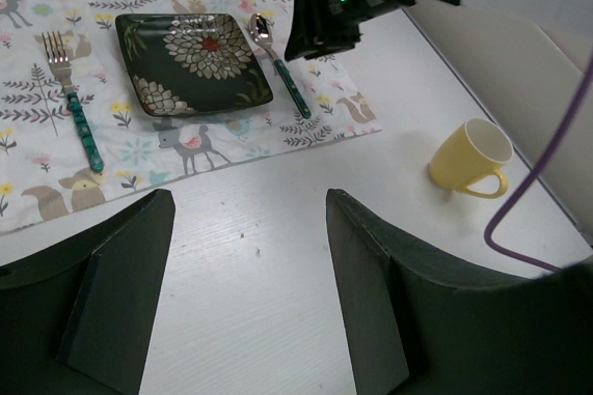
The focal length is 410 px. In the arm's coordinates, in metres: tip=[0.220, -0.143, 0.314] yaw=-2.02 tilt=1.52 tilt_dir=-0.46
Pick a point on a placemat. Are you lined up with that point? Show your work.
Placemat: pixel (39, 177)
Where the gripper would land, going straight down: (162, 349)
Offset right in the image ≈ -0.156 m
Offset up in the image ≈ 0.162 m
Image right, in the arm's axes = (cos(yaw), sin(yaw)) = (cos(-2.02), sin(-2.02)) = (-0.434, -0.901)
Image up, in the arm's axes = (-sin(yaw), cos(yaw)) = (0.901, -0.434)
Move = offset right · image right + offset up · image up = -0.156 · (-0.434, -0.901) + 0.162 · (0.901, -0.434) = (0.214, 0.070) m
Target = tip + move = (0.220, -0.143) + (0.214, 0.070) = (0.434, -0.073) m
Distance to move = √(0.214² + 0.070²) = 0.225 m
Lined up (within 0.02 m)? 0.225 ≥ 0.02, so no
